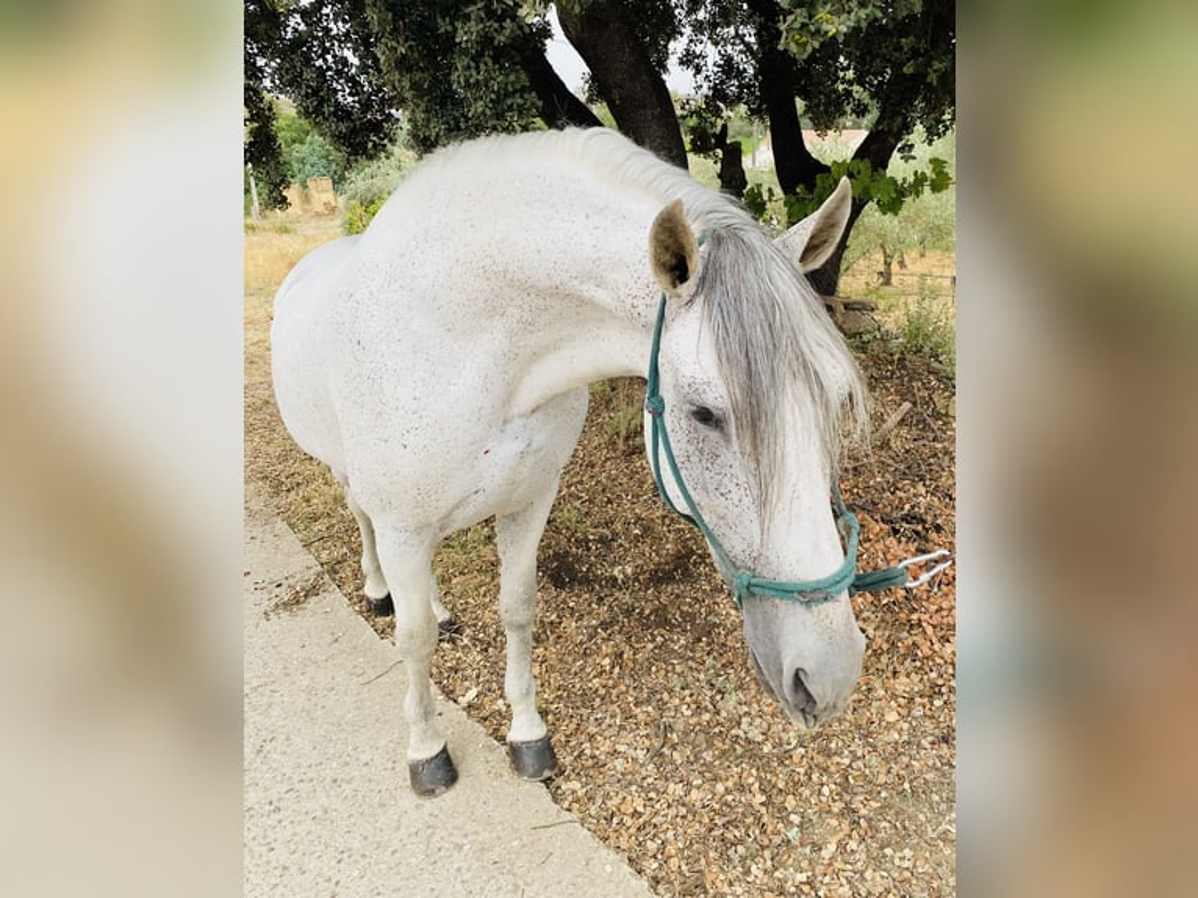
Camera-to-white horse at (x=516, y=363) range in m? -> approximately 1.31 metres
